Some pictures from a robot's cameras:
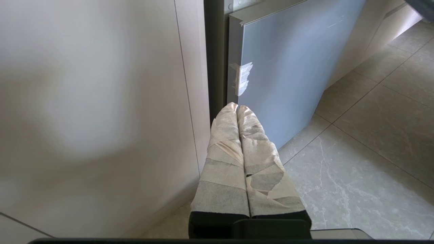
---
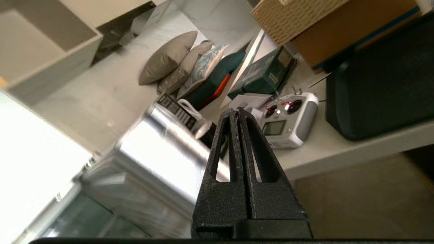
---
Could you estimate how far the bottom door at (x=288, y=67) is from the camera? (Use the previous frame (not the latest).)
Roughly 66 centimeters.
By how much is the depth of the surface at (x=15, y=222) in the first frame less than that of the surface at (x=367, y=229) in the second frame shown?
57 centimeters.
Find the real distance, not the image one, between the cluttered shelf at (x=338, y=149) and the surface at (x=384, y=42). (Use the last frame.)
Roughly 31 centimeters.
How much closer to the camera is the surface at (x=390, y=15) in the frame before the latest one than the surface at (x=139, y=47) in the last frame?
43 centimeters.
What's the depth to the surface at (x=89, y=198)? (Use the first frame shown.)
Roughly 56 centimeters.
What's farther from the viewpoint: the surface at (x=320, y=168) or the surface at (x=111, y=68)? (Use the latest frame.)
The surface at (x=111, y=68).
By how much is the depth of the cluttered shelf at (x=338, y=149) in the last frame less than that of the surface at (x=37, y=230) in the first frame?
9 centimeters.
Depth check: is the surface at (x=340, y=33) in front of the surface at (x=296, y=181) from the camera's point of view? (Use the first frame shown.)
Yep.
